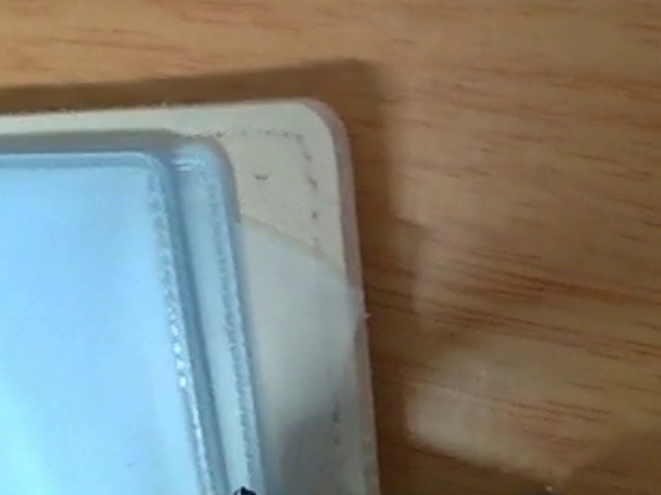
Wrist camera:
What depth would a depth sensor at the camera report for the point at x=37, y=391? Answer in centimeters. A rough figure will do. Digits only.
=> 11
What depth would a depth sensor at the camera report for the point at x=203, y=438? Answer in centimeters. A rough figure will do. Digits only.
=> 11
What depth would a depth sensor at the camera report for the point at x=171, y=476? Answer in centimeters. A rough figure will do. Digits only.
=> 11
What depth would a depth sensor at the camera report for the point at x=280, y=374? Answer in centimeters. A rough figure will do. Digits only.
=> 10
What depth would a depth sensor at the camera report for the point at x=412, y=129? Answer in centimeters. A rough figure will do. Digits only.
=> 9
What depth would a depth sensor at the camera report for the point at x=308, y=178? Answer in centimeters. A rough figure will do. Digits only.
=> 9
Checking: how far is the point at x=327, y=342 from my camera right now? Answer in centimeters. A rough figure will do. Digits only.
=> 10
